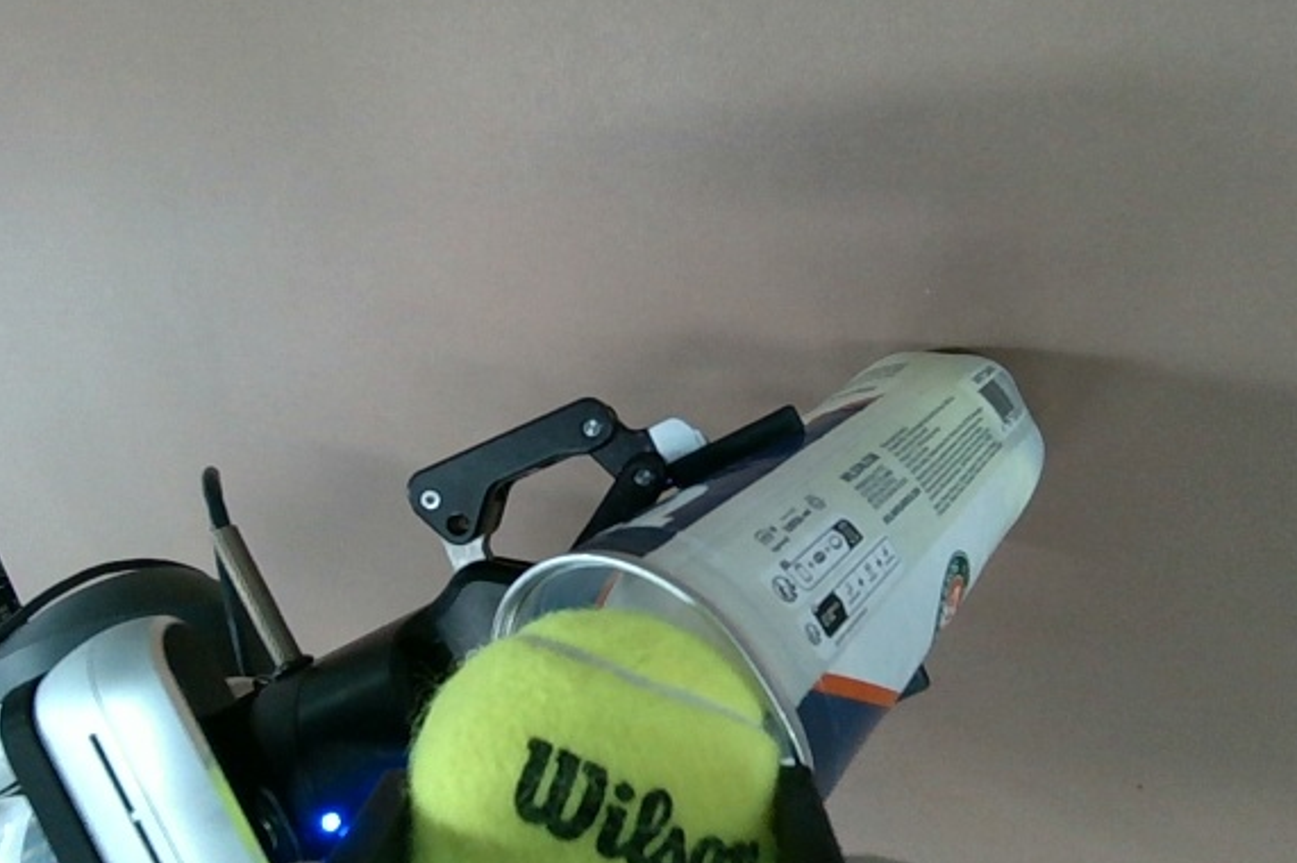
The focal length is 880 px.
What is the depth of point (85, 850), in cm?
19.6
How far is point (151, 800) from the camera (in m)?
0.20
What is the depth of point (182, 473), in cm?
75.5
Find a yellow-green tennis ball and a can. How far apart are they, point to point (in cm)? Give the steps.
Yellow-green tennis ball: pixel (591, 764), depth ≈ 12.7 cm
Can: pixel (823, 557), depth ≈ 19.4 cm
Difference in the image plane ≈ 5.2 cm
Depth difference = 19.4 - 12.7 = 6.7 cm
Distance = √(difference in the image plane² + depth difference²) = √(5.2² + 6.7²) = 8.5 cm
